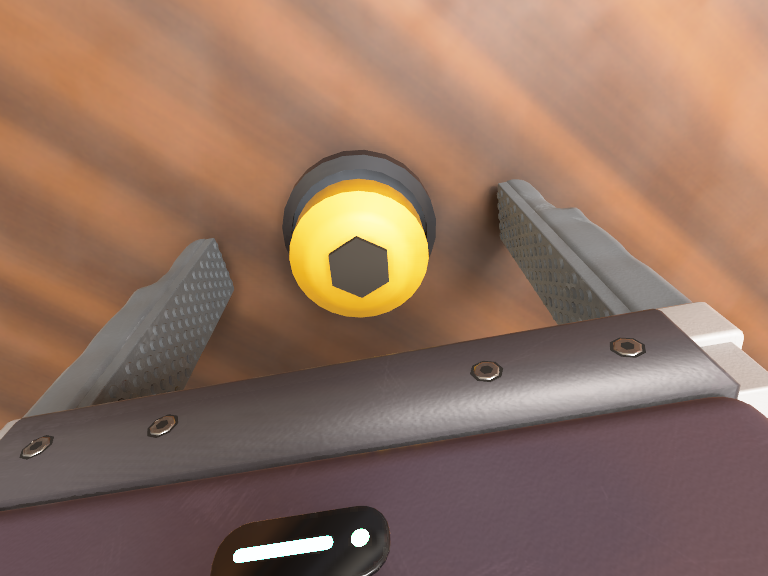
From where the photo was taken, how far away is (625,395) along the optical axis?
6.0cm

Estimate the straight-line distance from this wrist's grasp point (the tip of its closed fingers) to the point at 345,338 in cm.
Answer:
5.3

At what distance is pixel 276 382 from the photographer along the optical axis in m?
0.076

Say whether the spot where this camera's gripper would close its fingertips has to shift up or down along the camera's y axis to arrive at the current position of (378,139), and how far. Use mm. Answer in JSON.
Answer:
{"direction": "up", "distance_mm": 35}

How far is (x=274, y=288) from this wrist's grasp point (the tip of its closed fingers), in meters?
0.046

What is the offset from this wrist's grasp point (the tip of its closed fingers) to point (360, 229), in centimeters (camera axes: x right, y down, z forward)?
(0.2, 0.1, -3.6)

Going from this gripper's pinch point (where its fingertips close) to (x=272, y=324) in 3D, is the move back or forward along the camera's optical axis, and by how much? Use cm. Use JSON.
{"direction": "forward", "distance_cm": 2.5}

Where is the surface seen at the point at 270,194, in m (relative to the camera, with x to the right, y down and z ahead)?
(-0.044, -0.036, 0.180)

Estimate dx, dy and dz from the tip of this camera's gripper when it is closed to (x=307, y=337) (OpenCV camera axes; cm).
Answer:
(-2.6, 4.3, 2.9)

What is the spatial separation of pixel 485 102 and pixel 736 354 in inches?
4.76

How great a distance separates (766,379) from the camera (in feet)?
0.237

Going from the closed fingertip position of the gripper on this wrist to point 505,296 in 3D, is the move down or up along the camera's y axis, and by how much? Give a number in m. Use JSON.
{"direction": "down", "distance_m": 0.024}

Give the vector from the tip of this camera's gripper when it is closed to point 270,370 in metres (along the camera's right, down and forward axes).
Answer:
(-0.045, 0.059, 0.037)

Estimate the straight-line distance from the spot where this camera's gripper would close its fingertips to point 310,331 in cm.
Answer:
5.4

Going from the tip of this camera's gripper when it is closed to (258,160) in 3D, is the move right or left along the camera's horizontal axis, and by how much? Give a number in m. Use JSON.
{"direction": "left", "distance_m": 0.037}

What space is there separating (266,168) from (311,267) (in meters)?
0.048

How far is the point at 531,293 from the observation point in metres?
0.207

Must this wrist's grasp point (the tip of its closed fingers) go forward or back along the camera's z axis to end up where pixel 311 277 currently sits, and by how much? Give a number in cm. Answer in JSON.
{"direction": "back", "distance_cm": 2.8}

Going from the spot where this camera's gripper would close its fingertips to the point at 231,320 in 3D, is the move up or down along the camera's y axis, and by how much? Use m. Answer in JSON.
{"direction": "down", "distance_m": 0.034}

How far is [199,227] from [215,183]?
20 millimetres
